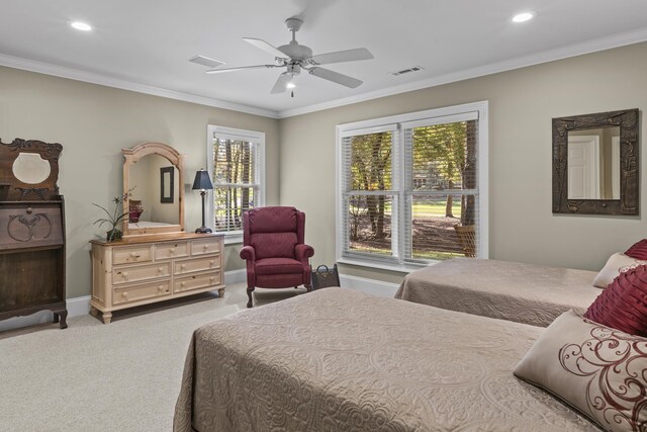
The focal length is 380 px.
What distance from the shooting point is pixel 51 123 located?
3939 millimetres

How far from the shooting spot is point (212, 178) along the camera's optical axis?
541cm

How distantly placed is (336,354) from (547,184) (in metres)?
3.13

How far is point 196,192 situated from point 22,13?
9.03 feet

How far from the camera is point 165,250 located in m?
4.36

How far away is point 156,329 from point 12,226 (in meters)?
1.63

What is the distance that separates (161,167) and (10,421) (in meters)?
3.22

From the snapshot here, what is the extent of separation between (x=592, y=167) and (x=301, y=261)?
10.6 ft

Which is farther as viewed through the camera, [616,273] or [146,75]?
[146,75]

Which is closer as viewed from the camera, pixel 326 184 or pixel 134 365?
pixel 134 365

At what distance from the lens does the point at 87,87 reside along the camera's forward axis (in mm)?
4188

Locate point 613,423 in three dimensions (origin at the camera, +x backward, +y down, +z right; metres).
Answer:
(-1.00, 0.55, 0.77)

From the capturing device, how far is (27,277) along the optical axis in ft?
12.5

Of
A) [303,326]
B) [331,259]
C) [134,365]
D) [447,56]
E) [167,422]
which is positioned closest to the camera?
[303,326]

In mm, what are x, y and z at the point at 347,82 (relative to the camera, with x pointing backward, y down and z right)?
(-3195, -1132, 202)

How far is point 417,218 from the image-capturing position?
468 cm

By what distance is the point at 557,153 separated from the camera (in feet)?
11.7

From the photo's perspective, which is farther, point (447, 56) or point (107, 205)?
point (107, 205)

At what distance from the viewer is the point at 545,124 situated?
3631 mm

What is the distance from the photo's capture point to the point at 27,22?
2953mm

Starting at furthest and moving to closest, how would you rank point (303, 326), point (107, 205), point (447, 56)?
point (107, 205) → point (447, 56) → point (303, 326)

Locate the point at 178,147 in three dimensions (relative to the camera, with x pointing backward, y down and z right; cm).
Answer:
(-502, -92, -194)

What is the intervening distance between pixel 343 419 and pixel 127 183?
13.8 feet
